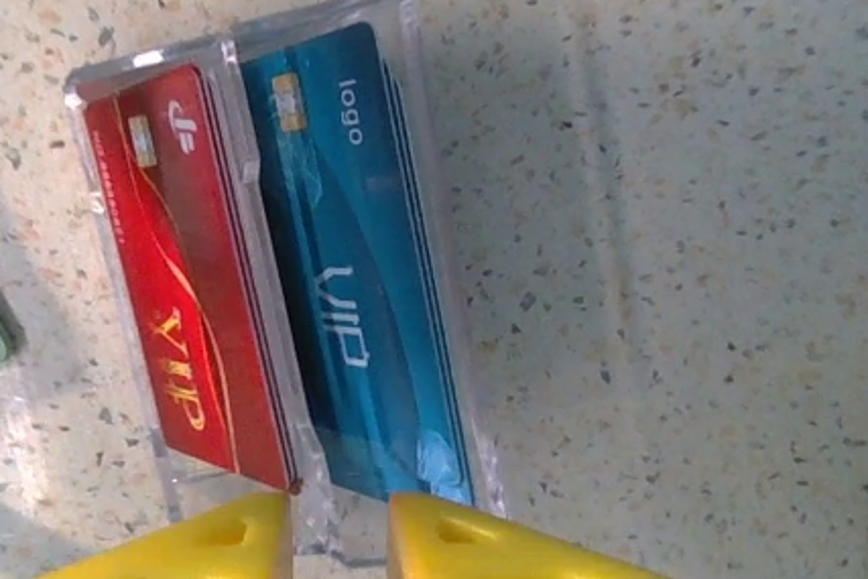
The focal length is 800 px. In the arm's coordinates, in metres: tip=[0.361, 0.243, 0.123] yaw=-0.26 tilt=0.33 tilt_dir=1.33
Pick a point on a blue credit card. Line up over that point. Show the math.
Blue credit card: pixel (340, 194)
Where the gripper would land: (340, 370)
Error right in the picture: about 0.000 m
Error up in the picture: about 0.035 m
Picture right, in the arm's axes = (cos(yaw), sin(yaw)) = (cos(-0.26), sin(-0.26)) = (0.966, -0.257)
Picture up, in the arm's axes = (-sin(yaw), cos(yaw)) = (0.257, 0.966)
Move = error right * picture right + error up * picture up = 0.000 * (0.966, -0.257) + 0.035 * (0.257, 0.966) = (0.009, 0.034) m
New position = tip + move = (0.361, 0.243) + (0.009, 0.034) = (0.370, 0.277) m
Distance to move = sqrt(0.009^2 + 0.034^2) = 0.035 m
Lined up before moving (within 0.02 m)? 0.035 >= 0.02, so no
